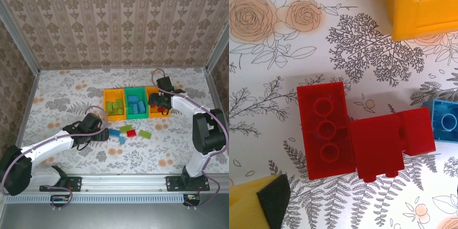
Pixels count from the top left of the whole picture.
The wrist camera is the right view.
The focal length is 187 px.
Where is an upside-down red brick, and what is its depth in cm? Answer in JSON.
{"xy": [325, 129], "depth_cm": 13.0}
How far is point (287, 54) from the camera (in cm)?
14.8
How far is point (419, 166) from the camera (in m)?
0.159
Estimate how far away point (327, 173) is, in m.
0.126
